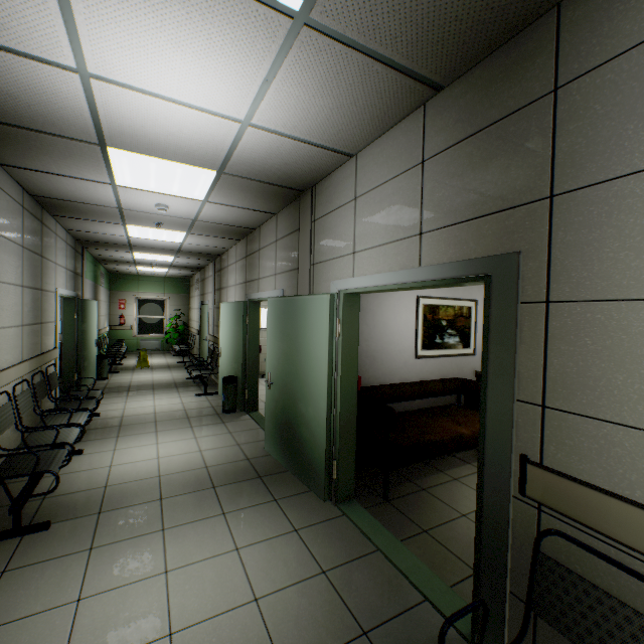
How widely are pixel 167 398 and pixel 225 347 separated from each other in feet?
5.38

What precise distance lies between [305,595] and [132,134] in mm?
3679

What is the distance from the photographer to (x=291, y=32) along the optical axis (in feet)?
5.45

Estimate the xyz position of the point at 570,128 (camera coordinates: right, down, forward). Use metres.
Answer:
(1.10, -0.86, 1.43)

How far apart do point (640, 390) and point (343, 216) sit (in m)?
2.47

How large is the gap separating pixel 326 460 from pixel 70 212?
5169 millimetres

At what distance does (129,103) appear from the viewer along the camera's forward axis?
224cm

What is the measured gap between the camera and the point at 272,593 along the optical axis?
213 centimetres

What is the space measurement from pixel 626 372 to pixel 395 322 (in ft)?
10.3

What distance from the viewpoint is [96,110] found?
236cm

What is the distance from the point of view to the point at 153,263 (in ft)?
31.6

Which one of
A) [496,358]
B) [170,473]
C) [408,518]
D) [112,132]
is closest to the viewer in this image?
[496,358]

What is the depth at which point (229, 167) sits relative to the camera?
126 inches

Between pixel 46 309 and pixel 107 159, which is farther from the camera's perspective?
pixel 46 309

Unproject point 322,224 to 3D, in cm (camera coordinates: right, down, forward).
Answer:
(1, -104, 346)

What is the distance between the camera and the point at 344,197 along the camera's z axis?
3074 mm

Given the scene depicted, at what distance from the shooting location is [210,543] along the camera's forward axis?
257 centimetres

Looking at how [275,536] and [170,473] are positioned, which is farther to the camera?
[170,473]

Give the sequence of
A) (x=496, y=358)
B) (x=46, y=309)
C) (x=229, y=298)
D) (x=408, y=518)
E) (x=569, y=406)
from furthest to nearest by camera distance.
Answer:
(x=229, y=298)
(x=46, y=309)
(x=408, y=518)
(x=496, y=358)
(x=569, y=406)

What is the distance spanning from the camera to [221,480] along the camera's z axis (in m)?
3.54

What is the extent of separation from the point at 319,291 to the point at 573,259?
2.38 m

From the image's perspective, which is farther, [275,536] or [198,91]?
[275,536]

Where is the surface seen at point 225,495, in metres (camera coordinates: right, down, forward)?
(-0.97, 1.75, 3.25)
